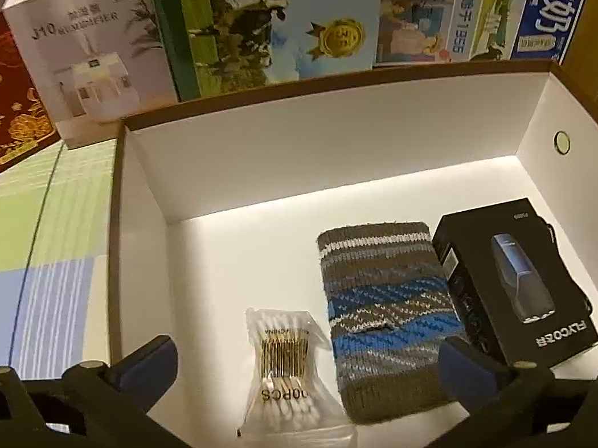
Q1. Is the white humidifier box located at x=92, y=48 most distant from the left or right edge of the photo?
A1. right

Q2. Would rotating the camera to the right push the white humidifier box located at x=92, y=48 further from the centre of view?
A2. yes

